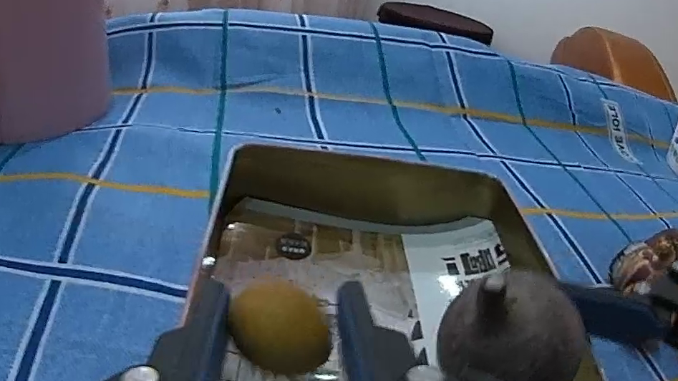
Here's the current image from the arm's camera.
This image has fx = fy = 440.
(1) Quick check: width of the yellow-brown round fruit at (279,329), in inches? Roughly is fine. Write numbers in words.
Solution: one inch
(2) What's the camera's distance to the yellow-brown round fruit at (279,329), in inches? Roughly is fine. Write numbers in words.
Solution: four inches
